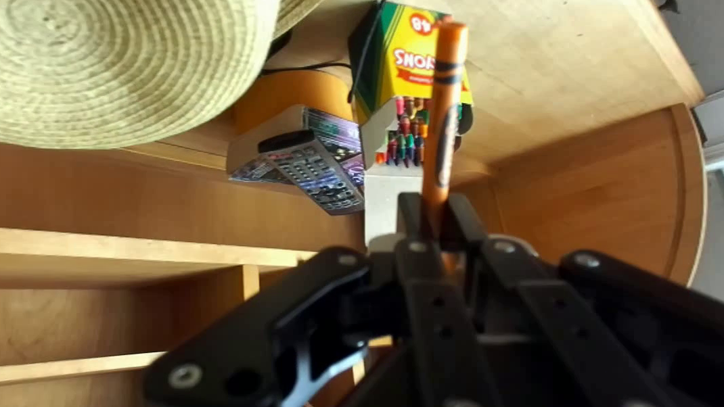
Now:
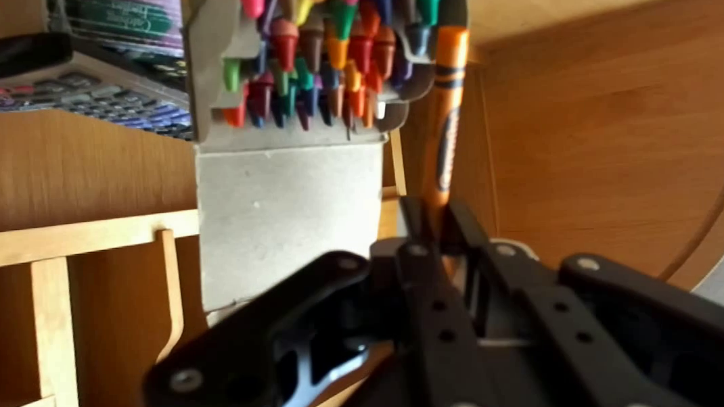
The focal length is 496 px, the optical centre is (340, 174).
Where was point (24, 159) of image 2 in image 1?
[202, 233]
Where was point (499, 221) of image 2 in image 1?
hidden
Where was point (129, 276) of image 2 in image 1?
hidden
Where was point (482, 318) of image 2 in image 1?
on the gripper
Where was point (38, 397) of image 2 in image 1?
hidden
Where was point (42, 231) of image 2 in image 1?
[249, 248]
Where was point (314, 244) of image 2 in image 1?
hidden
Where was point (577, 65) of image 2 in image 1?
[559, 173]
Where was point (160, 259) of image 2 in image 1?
hidden
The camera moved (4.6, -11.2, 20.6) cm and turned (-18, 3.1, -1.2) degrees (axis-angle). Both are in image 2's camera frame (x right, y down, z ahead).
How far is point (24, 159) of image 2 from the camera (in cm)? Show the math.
Same point in image 1: (202, 233)
Lens distortion: small
Without the rotation = (202, 233) rotated by (18, -3.1, 1.2) degrees = (171, 72)
Disparity in x = 171 - 24 = 147 px
Pixels from centre = 171 - 340 = -169 px
Depth = (focal length × move right - pixels from centre × move ahead) / disparity = (496 × 4.6 - (-169) × 20.6) / 147 = (2281.6 - (-3481.4)) / 147 = 5763 / 147 = 39.2 cm
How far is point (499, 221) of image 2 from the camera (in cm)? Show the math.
Same point in image 1: hidden, so can't triangulate
Depth by eye ≈ 55.1 cm
